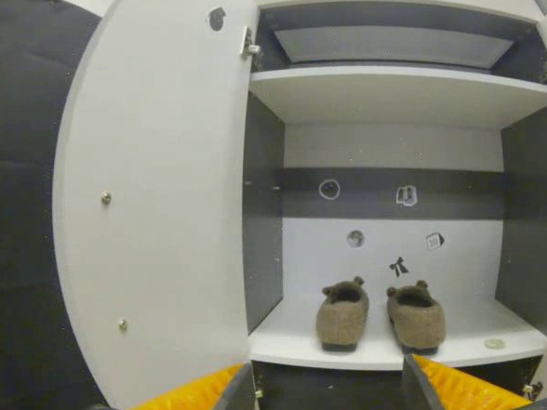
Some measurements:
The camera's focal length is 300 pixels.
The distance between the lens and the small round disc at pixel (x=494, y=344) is 32 cm.
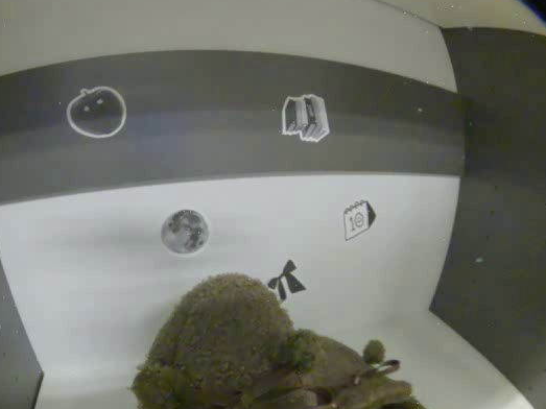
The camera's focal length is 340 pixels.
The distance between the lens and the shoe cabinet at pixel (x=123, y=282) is 26 cm.
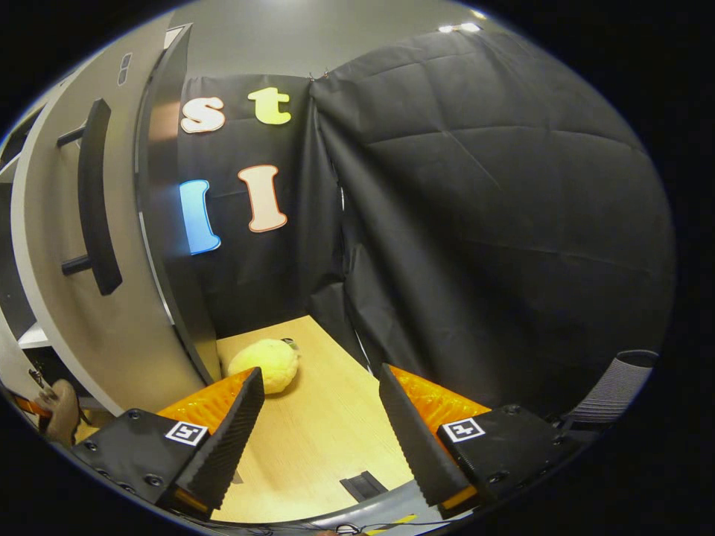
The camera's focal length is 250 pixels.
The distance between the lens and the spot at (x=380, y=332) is 91 cm.
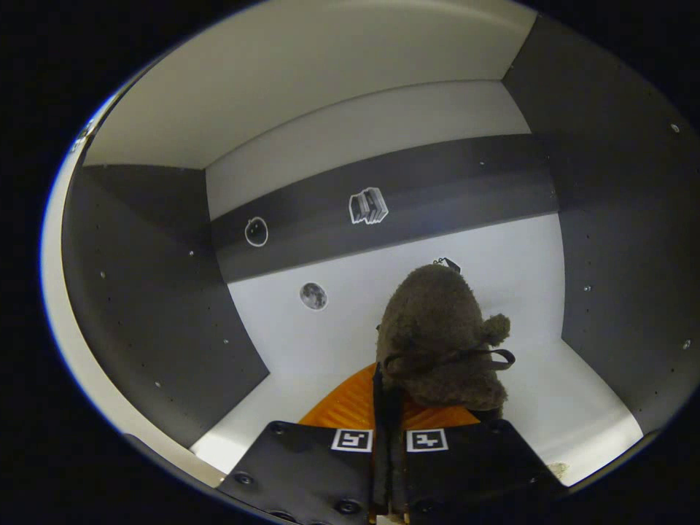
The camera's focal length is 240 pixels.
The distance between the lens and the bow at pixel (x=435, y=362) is 10 cm.
